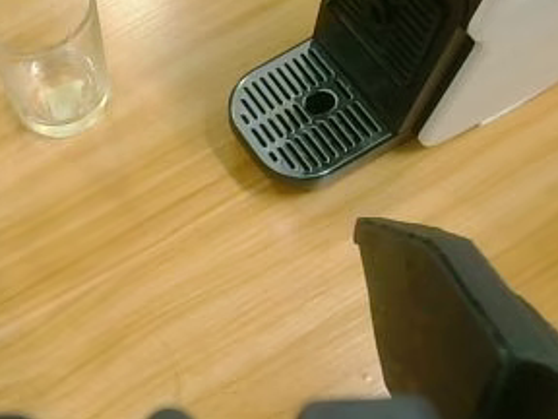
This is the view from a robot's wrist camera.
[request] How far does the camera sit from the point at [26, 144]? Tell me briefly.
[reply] Around 36.3 centimeters.
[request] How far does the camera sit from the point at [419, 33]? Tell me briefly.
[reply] Around 31.0 centimeters.
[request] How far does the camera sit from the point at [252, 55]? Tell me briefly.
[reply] Around 41.2 centimeters.
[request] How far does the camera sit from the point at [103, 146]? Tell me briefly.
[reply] Around 36.9 centimeters.
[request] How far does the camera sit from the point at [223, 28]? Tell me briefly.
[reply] Around 41.9 centimeters.
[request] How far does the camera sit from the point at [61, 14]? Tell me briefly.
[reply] Around 39.1 centimeters.
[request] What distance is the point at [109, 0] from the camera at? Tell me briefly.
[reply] Close to 41.8 centimeters.
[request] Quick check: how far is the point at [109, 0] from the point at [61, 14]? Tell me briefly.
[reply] It's about 4.1 centimeters.
